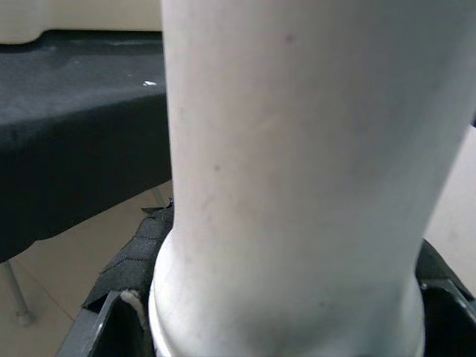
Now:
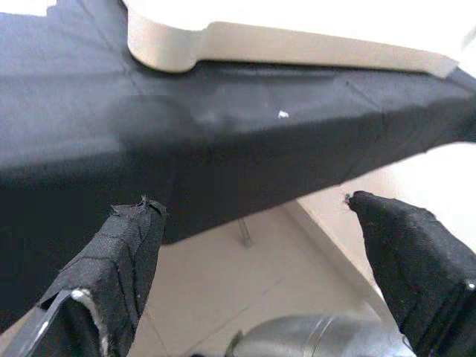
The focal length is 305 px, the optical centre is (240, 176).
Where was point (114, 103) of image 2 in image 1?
out of view
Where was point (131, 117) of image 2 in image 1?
out of view
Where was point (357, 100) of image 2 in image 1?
hidden
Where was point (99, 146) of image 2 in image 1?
out of view
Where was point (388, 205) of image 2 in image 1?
on the gripper
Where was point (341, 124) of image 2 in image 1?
hidden
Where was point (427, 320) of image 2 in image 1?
on the gripper
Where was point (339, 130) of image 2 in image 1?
hidden
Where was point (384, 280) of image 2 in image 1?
on the gripper
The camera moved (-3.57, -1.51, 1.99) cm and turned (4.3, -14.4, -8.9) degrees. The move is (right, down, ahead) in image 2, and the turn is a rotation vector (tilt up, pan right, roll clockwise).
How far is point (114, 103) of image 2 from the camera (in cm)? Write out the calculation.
Match in image 1: out of view, so can't triangulate
Estimated depth ≈ 19.8 cm
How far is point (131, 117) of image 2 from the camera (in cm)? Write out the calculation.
Match in image 1: out of view, so can't triangulate
Estimated depth ≈ 19.4 cm
